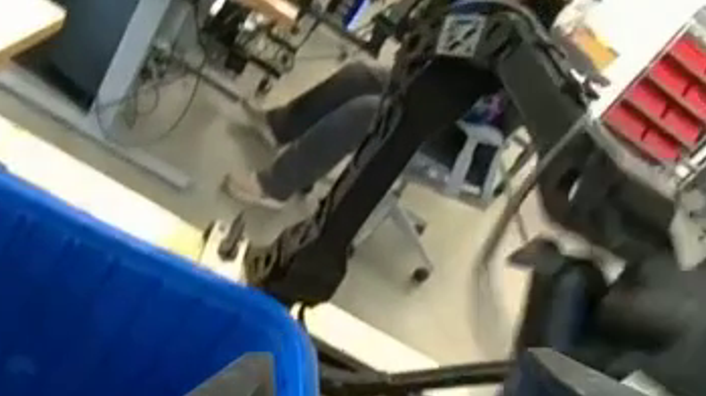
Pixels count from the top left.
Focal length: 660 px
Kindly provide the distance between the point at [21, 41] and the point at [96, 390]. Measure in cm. 65.9 cm or so.
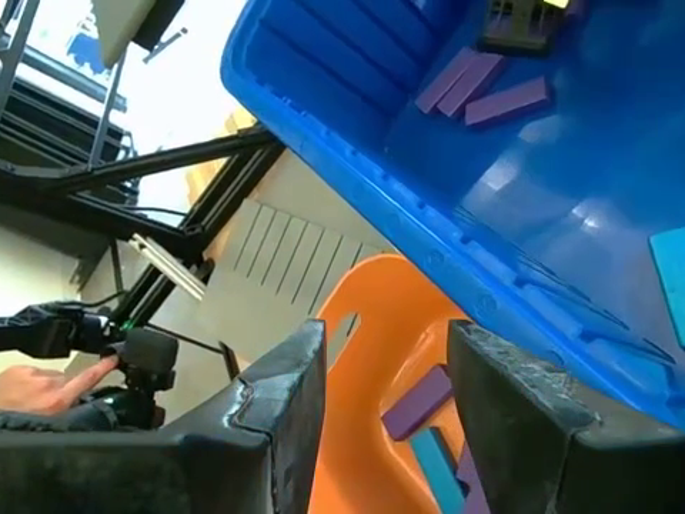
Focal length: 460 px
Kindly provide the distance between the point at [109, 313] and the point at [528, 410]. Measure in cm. 84.0 cm or so.
